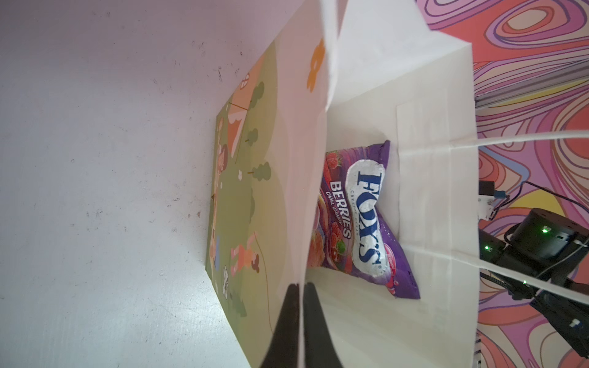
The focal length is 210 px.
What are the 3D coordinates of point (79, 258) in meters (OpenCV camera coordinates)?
(-0.252, 0.085, 0.239)

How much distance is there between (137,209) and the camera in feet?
0.87

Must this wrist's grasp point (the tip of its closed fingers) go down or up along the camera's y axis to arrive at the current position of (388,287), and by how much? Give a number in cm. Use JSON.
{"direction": "down", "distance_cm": 3.5}

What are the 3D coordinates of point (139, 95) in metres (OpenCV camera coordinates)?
(-0.206, -0.105, 0.270)

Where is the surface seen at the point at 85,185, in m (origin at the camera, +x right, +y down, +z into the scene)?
(-0.249, 0.005, 0.244)

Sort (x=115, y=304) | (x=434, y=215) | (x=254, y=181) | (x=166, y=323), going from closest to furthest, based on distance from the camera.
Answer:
(x=254, y=181)
(x=434, y=215)
(x=115, y=304)
(x=166, y=323)

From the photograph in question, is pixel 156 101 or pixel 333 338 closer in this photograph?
pixel 333 338

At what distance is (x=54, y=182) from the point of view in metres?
0.23

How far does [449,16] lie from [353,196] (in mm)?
546

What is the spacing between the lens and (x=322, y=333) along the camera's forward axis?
0.07 m

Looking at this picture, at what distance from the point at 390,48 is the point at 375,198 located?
10.3cm

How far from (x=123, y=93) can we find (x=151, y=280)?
229 mm

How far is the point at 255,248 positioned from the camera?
134 mm

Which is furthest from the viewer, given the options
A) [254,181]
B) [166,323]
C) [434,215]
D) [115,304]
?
[166,323]

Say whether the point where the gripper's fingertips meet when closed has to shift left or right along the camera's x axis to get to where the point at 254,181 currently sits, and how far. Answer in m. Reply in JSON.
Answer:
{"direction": "left", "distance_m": 0.029}

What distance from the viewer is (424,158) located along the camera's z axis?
0.18m

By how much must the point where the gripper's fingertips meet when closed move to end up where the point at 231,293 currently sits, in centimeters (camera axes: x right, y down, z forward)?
(-5.2, 3.6, 7.5)

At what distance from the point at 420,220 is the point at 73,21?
1.417 ft

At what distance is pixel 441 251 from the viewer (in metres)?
0.17

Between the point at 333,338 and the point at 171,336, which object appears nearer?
the point at 333,338

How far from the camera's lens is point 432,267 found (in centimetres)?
17.3

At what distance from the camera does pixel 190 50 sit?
0.30 meters

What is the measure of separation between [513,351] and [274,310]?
35.06 inches

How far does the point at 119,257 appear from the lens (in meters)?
0.26

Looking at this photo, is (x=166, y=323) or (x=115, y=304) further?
(x=166, y=323)

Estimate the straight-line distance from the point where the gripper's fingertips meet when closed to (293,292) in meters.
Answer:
0.01

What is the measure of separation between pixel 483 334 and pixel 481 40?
0.81 m
